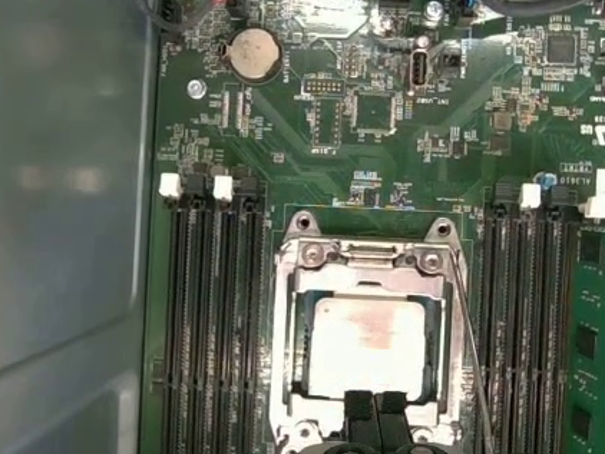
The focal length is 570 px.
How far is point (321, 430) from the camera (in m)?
0.220
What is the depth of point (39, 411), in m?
0.162
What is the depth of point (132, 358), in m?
0.225
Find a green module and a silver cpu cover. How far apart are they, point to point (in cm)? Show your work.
Green module: pixel (589, 347), depth ≈ 20.4 cm
Silver cpu cover: pixel (367, 258), depth ≈ 22.2 cm
Difference in the image plane ≈ 8.5 cm
Depth difference = 22.2 − 20.4 = 1.8 cm
Distance = √(difference in the image plane² + depth difference²) = √(8.5² + 1.8²) = 8.7 cm
